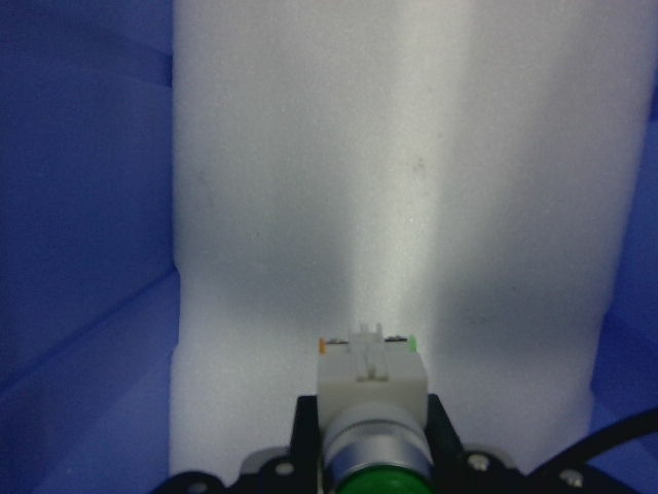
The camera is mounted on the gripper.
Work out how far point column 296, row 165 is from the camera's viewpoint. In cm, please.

Depth: 20.9 centimeters.

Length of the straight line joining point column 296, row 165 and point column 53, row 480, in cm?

My estimate is 14.3 centimeters.

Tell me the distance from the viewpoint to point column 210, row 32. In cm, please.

It's 20.0 centimeters away.

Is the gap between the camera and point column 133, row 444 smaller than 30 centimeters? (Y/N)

Y

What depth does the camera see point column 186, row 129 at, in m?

I'd say 0.208 meters.

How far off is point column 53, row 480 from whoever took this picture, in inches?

Point column 53, row 480 sits about 5.6 inches away.

